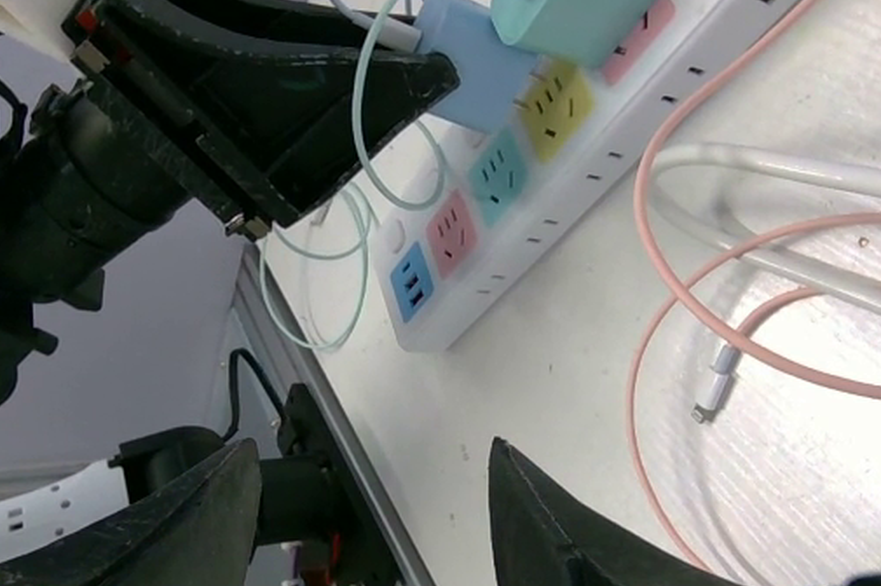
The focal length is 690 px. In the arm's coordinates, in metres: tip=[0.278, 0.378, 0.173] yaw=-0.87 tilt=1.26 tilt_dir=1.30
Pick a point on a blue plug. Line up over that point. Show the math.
Blue plug: at (454, 25)
Spot straight below the gripper: (796, 434)
Gap right in the picture ≈ -0.069 m
Gap up in the picture ≈ 0.147 m
Picture right, in the arm's axes = (cos(yaw), sin(yaw)) = (cos(-0.87), sin(-0.87)) = (0.645, -0.764)
Picture up, in the arm's axes = (-sin(yaw), cos(yaw)) = (0.764, 0.645)
Move = gap right × picture right + gap up × picture up = -0.069 × (0.645, -0.764) + 0.147 × (0.764, 0.645) = (0.068, 0.148) m
Target = tip + move = (0.278, 0.378) + (0.068, 0.148) = (0.346, 0.526) m
Distance to move = √(0.068² + 0.148²) = 0.163 m
Lined up before moving (within 0.02 m)? 0.163 ≥ 0.02, so no
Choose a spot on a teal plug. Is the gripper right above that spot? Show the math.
Teal plug: at (581, 4)
Spot straight below the gripper: (796, 434)
Gap right in the picture ≈ -0.034 m
Gap up in the picture ≈ 0.145 m
Picture right, in the arm's axes = (cos(yaw), sin(yaw)) = (cos(-0.87), sin(-0.87)) = (0.645, -0.764)
Picture up, in the arm's axes = (-sin(yaw), cos(yaw)) = (0.764, 0.645)
Move = gap right × picture right + gap up × picture up = -0.034 × (0.645, -0.764) + 0.145 × (0.764, 0.645) = (0.089, 0.120) m
Target = tip + move = (0.278, 0.378) + (0.089, 0.120) = (0.367, 0.498) m
Distance to move = √(0.089² + 0.120²) = 0.149 m
Lined up (within 0.02 m)? 0.149 ≥ 0.02, so no
